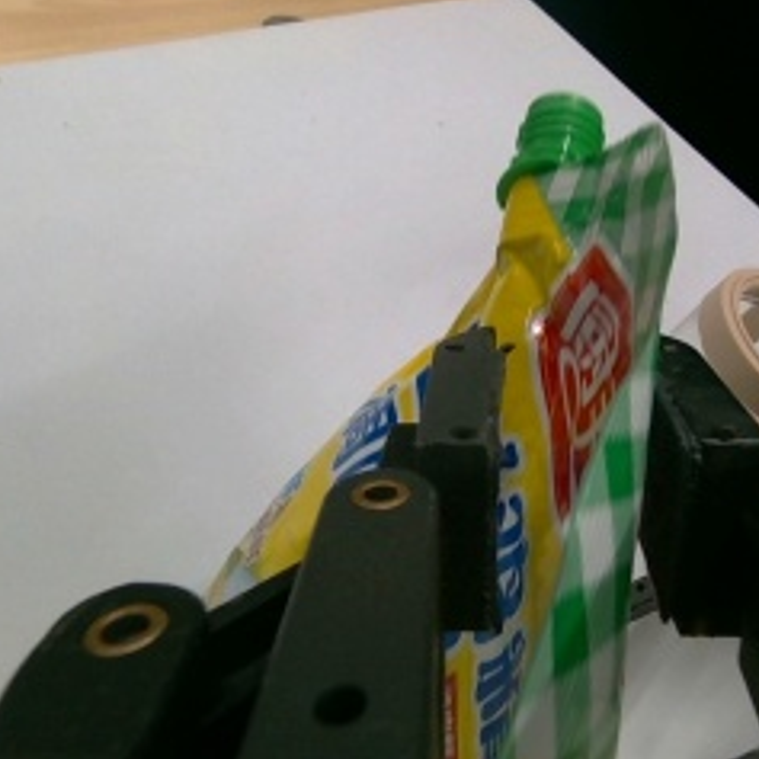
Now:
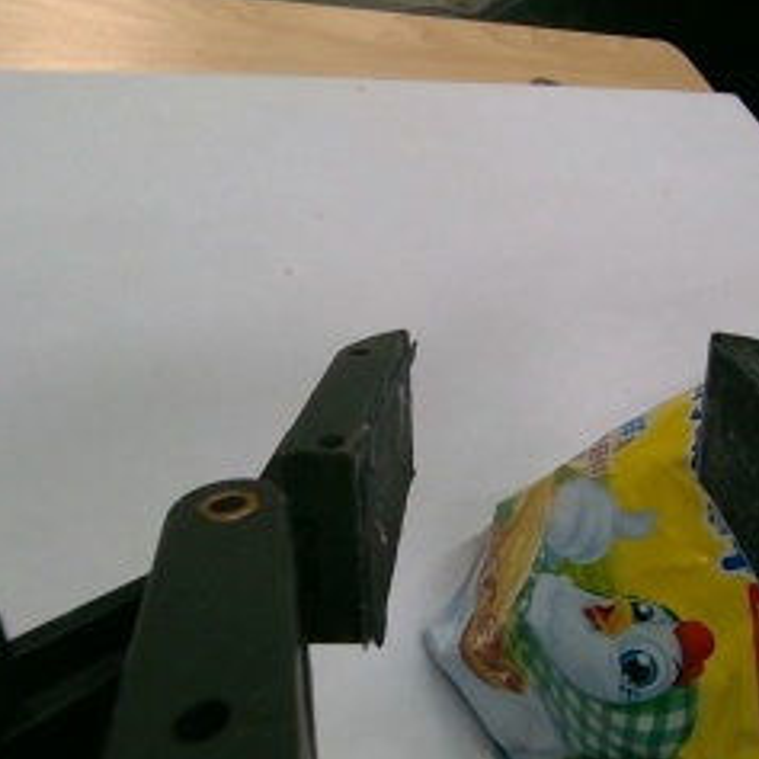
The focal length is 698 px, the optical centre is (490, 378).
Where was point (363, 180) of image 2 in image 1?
[8, 203]
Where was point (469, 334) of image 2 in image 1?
[178, 363]
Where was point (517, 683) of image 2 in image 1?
out of view
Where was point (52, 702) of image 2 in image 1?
on the gripper
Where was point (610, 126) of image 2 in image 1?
[360, 60]
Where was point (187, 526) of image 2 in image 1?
on the gripper
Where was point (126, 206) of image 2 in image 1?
out of view
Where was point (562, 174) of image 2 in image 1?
[298, 132]
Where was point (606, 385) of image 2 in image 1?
[376, 375]
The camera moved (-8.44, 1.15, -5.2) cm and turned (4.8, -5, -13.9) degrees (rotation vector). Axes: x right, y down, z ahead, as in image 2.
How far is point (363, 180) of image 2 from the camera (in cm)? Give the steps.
Same point in image 1: (8, 203)
Lens distortion: small
Corrected for the turn = (8, 203) rotated by (-4.8, 5, 13.9) degrees = (146, 176)
Parallax in x = 146 − 363 = -217 px
Pixels from centre = 146 − 490 = -344 px
Depth = (focal length × move right − pixels from centre × move ahead) ÷ parallax = (698 × (-8.44) − (-344) × (-5.2)) ÷ (-217) = (-5891.12 − 1788.8) ÷ (-217) = -7679.92 ÷ (-217) = 35.4 cm
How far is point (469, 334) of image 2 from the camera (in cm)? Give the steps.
Same point in image 1: (178, 363)
Lens distortion: small
Corrected for the turn = (178, 363) rotated by (-4.8, 5, 13.9) degrees = (254, 356)
Parallax in x = 254 − 469 = -215 px
Pixels from centre = 254 − 490 = -236 px
Depth = (focal length × move right − pixels from centre × move ahead) ÷ parallax = (698 × (-8.44) − (-236) × (-5.2)) ÷ (-215) = (-5891.12 − 1227.2) ÷ (-215) = -7118.32 ÷ (-215) = 33.1 cm
